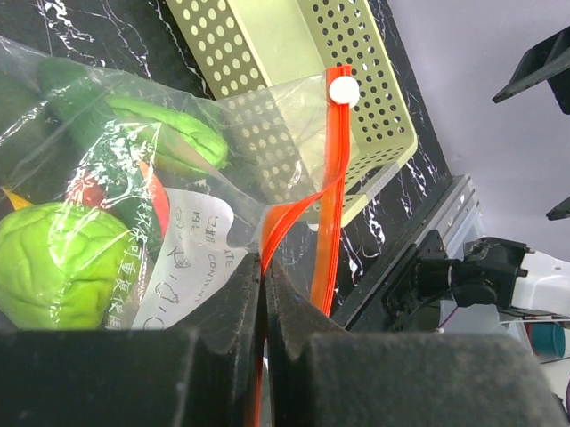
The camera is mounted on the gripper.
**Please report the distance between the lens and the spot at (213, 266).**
15.4 cm

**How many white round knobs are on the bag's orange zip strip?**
There is one white round knob on it.

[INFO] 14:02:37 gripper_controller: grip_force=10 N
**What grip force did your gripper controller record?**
The recorded grip force was 10 N.

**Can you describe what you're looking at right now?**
A clear bag with an orange zip strip lies open on a dark marbled surface, holding green produce-like items and a white paper tag, with a pale yellow perforated basket behind it and part of a robot arm at the right.

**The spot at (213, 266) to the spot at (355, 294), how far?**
38.7 cm

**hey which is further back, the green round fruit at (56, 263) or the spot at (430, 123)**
the spot at (430, 123)

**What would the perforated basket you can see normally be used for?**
Holding or storing items

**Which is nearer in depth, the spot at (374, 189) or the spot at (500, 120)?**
the spot at (374, 189)

